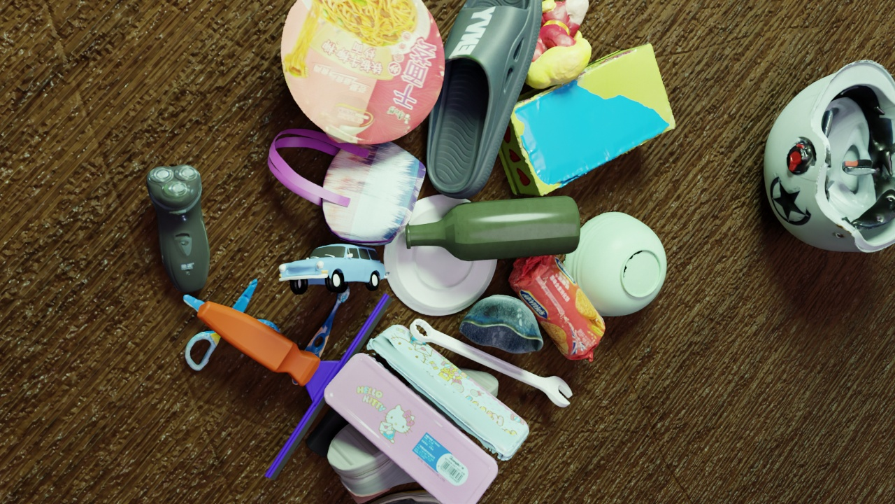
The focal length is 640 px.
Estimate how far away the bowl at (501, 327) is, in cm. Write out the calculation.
Endpoints: (460, 323), (543, 344)
True size ≈ 11.0 cm
Size in the image = sqrt((543 - 460)^2 + (344 - 323)^2) = 86 px
Distance = focal length * true size / size in the image = 640 * 11.0 / 86 = 81.9 cm
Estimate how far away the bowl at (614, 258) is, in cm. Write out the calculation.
Endpoints: (587, 221), (650, 302)
True size ≈ 14.2 cm
Size in the image = sqrt((650 - 587)^2 + (302 - 221)^2) = 103 px
Distance = focal length * true size / size in the image = 640 * 14.2 / 103 = 88.2 cm
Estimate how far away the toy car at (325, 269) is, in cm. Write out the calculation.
Endpoints: (279, 272), (383, 265)
True size ≈ 11.6 cm
Size in the image = sqrt((383 - 279)^2 + (272 - 265)^2) = 104 px
Distance = focal length * true size / size in the image = 640 * 11.6 / 104 = 71.4 cm
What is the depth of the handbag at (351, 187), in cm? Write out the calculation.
Endpoints: (267, 162), (421, 187)
True size ≈ 17.8 cm
Size in the image = sqrt((421 - 267)^2 + (187 - 162)^2) = 156 px
Distance = focal length * true size / size in the image = 640 * 17.8 / 156 = 73.0 cm
